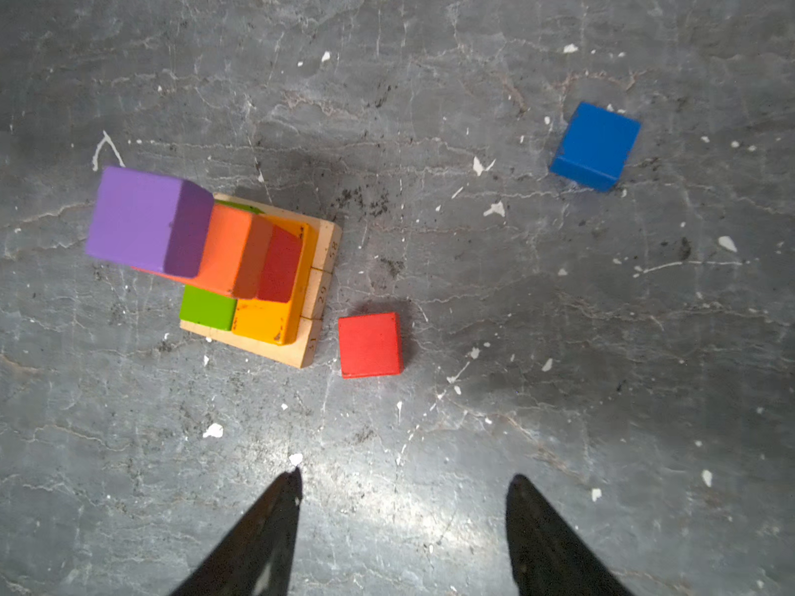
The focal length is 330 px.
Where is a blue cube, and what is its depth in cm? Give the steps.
Pixel: (597, 143)
Edge pixels: (565, 134), (626, 160)
Span in the image = sqrt((626 - 565)**2 + (160 - 134)**2) = 66 px
Physical span ~ 3.0 cm
Distance from the camera = focal length * physical span / span in the image = 330 * 3.0 / 66 = 15.0 cm
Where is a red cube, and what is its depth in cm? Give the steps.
Pixel: (368, 334)
Edge pixels: (340, 348), (400, 343)
Span in the image = sqrt((400 - 340)**2 + (348 - 343)**2) = 60 px
Physical span ~ 3.1 cm
Distance from the camera = focal length * physical span / span in the image = 330 * 3.1 / 60 = 17.1 cm
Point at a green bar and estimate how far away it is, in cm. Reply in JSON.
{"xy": [206, 307], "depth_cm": 16.8}
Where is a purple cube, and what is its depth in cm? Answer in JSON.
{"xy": [153, 212], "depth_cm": 10.8}
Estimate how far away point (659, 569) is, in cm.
15.8
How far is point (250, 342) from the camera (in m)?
0.18
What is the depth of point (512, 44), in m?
0.18
